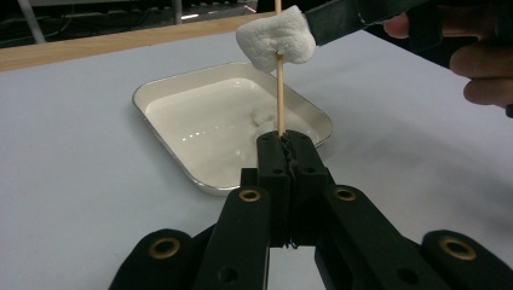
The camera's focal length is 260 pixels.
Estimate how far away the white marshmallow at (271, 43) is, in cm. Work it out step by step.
Real size ~ 4.1 cm
Endpoints: (245, 54), (309, 30)
Size in the image = sqrt((309 - 245)**2 + (54 - 30)**2) = 68 px
Depth = focal length * real size / size in the image = 260 * 4.1 / 68 = 15.7 cm
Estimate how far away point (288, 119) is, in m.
0.278
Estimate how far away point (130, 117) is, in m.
0.248
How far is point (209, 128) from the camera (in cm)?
25.0
